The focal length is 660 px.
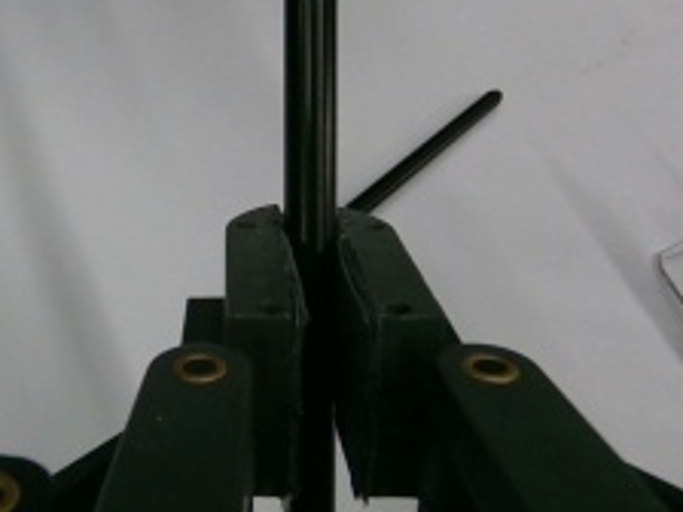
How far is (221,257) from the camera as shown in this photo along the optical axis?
7.84 inches

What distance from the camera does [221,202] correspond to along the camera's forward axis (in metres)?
0.209

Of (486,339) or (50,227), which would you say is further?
(486,339)

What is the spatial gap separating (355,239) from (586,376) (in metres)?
0.170

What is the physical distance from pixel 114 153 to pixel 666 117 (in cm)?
25.3

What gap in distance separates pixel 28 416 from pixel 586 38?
30.0 cm

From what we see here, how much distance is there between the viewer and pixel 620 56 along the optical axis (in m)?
0.335

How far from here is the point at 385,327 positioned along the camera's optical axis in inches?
2.85

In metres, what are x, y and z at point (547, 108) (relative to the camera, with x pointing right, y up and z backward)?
(0.086, 0.063, -0.295)

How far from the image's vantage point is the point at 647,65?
0.340 meters

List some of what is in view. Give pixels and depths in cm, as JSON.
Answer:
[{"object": "makeup brush", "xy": [303, 41], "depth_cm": 8.3}]

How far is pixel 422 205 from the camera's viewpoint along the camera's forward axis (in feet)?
0.790

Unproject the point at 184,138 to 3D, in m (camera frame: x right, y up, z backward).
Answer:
(-0.052, 0.039, -0.214)

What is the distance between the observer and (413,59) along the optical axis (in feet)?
0.909

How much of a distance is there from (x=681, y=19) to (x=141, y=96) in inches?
11.85

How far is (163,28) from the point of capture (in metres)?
0.232

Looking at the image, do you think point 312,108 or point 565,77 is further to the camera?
point 565,77

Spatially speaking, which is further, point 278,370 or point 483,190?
point 483,190
